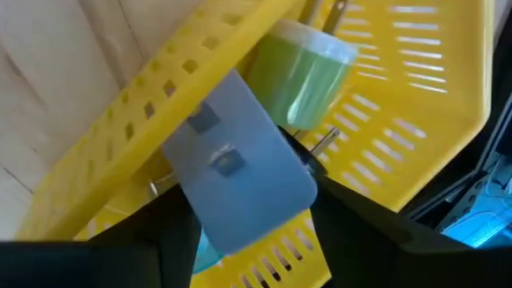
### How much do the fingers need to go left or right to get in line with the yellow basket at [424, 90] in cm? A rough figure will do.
right by 7

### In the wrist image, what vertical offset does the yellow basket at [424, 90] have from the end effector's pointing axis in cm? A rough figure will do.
up by 3

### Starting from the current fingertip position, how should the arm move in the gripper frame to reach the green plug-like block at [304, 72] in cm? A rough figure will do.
right by 1, up by 4, forward by 0

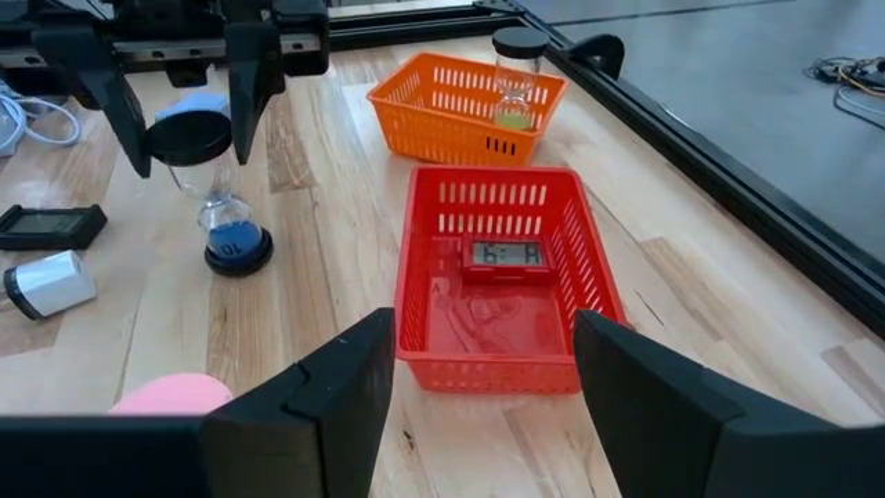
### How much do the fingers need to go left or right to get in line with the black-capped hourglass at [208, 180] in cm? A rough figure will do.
left by 15

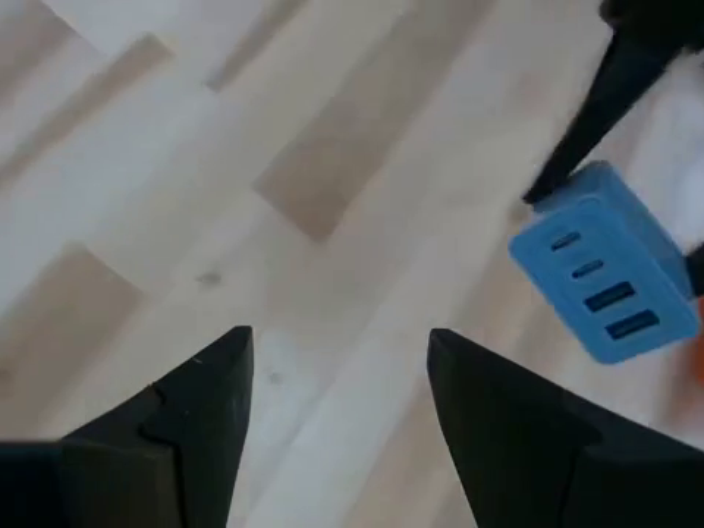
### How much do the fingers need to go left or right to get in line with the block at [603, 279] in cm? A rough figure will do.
right by 7

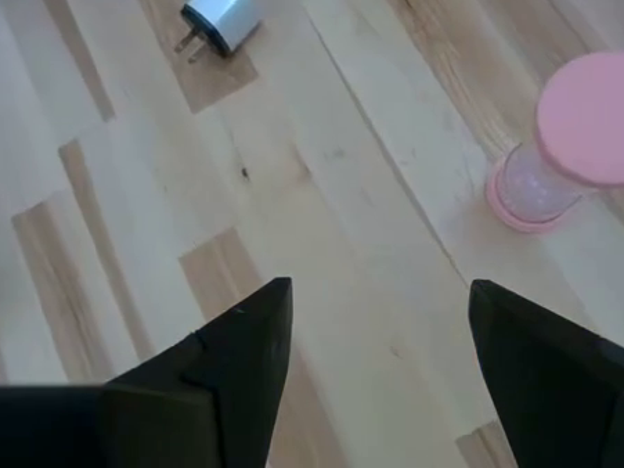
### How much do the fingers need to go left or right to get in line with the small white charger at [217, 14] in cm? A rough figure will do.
left by 8

